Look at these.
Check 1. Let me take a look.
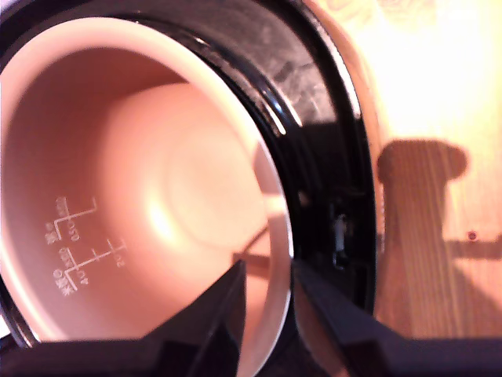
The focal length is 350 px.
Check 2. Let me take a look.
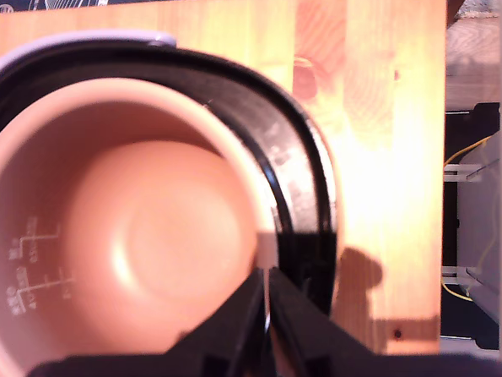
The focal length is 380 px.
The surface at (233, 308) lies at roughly 10cm from the camera.
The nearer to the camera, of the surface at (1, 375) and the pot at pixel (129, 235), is the surface at (1, 375).
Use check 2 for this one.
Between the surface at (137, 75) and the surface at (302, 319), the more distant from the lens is the surface at (137, 75).
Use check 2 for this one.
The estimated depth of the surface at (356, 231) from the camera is 34cm.
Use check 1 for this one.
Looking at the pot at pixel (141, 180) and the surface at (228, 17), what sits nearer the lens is the surface at (228, 17).
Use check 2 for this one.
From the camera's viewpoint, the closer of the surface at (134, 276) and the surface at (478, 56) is the surface at (134, 276).
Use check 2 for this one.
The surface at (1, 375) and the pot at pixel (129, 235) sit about 10cm from each other.
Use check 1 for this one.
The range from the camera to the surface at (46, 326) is 18cm.
